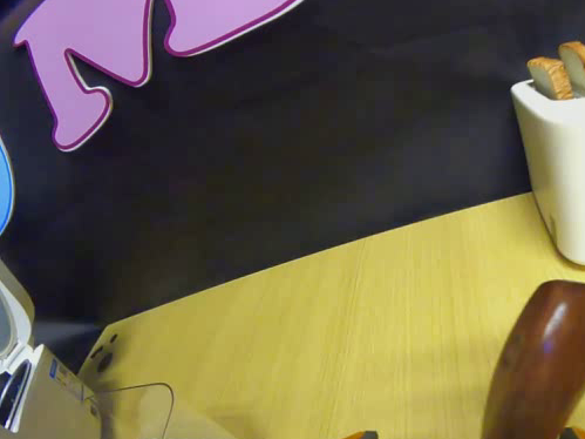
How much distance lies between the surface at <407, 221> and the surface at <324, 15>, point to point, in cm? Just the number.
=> 30.4
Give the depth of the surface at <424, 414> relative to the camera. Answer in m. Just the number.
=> 0.225
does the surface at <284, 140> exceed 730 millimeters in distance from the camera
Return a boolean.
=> false
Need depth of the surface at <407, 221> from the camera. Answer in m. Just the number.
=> 0.469
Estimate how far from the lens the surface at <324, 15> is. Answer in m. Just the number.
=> 0.321
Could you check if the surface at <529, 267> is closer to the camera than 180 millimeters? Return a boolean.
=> false
